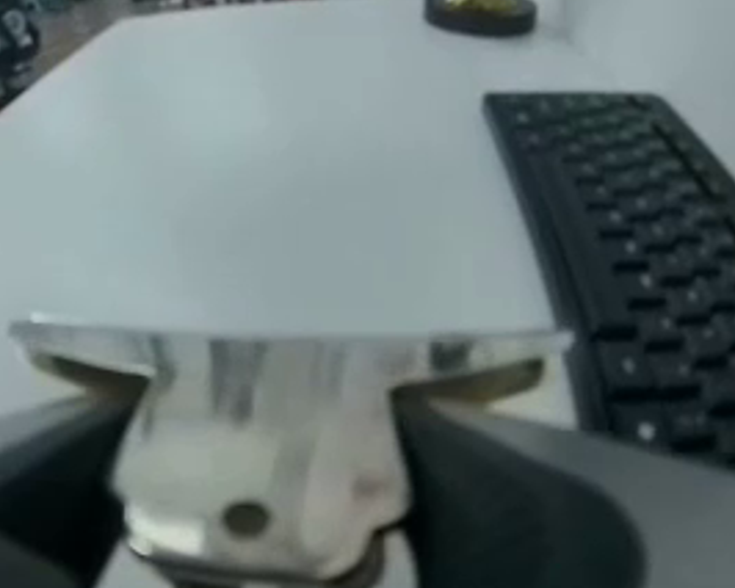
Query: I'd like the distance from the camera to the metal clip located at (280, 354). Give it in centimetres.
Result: Approx. 10.0 cm.
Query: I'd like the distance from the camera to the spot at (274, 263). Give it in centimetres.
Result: Approx. 19.8 cm.
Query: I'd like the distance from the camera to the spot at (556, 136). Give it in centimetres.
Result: Approx. 23.5 cm.
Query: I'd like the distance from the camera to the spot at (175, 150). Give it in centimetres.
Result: Approx. 25.5 cm.
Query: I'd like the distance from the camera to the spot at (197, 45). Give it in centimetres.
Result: Approx. 38.6 cm.
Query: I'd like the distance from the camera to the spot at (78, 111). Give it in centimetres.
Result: Approx. 29.2 cm.
